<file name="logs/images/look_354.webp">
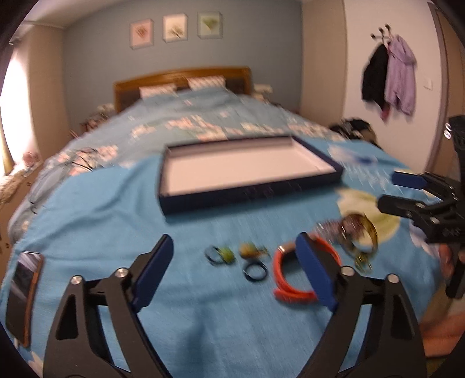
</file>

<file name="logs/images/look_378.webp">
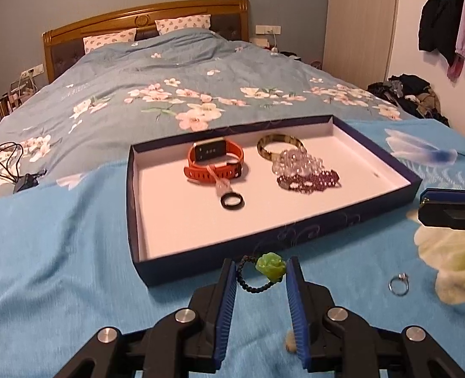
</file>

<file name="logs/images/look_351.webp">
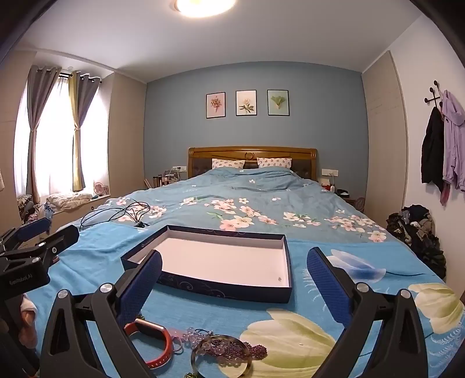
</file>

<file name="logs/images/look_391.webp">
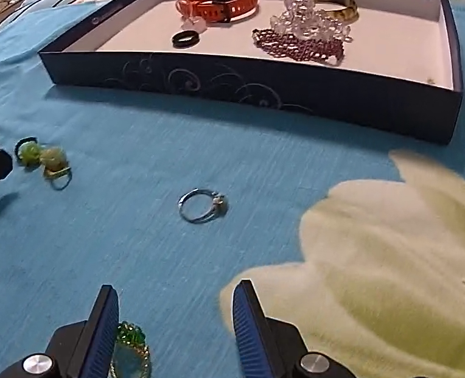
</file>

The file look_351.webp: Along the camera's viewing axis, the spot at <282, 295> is 8.7 inches out.
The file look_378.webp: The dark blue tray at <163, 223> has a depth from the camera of 9.6 inches.
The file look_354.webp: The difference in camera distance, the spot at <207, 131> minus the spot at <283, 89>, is -64.4 inches.
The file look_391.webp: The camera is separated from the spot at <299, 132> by 7.6 inches.
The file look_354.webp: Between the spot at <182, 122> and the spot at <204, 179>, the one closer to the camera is the spot at <204, 179>.
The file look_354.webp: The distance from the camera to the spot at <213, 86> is 72.9 inches.
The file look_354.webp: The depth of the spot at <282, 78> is 87.8 inches.
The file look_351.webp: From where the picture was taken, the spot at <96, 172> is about 83.3 inches away.
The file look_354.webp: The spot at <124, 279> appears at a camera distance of 2.4 inches.
